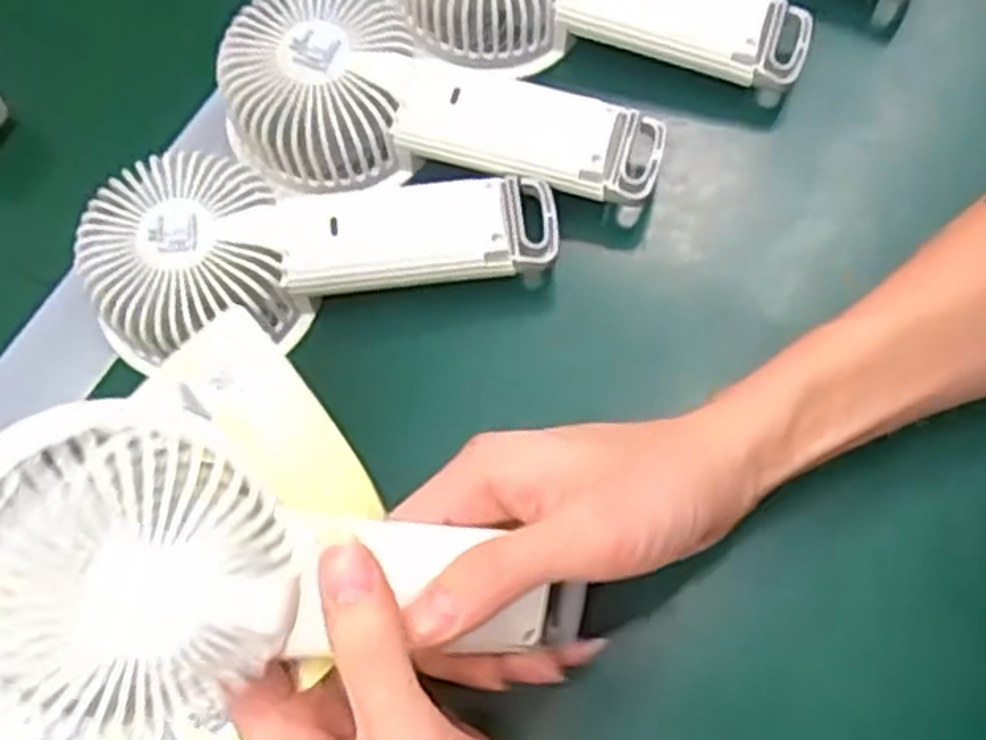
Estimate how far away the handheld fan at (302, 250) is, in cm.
36.3
